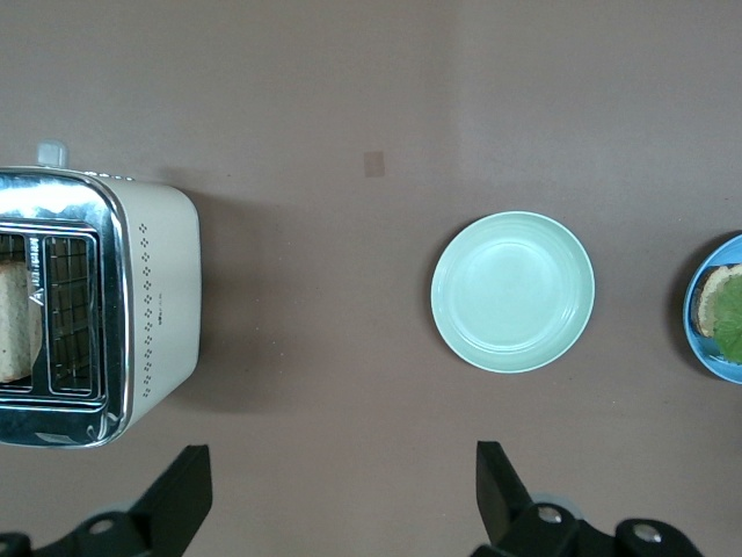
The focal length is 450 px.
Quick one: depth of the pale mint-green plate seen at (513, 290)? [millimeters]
560 millimeters
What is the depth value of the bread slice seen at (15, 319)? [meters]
0.388 meters
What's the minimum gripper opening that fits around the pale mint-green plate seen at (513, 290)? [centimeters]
20.2 centimeters
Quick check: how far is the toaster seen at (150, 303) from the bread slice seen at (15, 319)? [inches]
4.2 inches
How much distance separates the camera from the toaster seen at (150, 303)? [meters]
0.421 meters
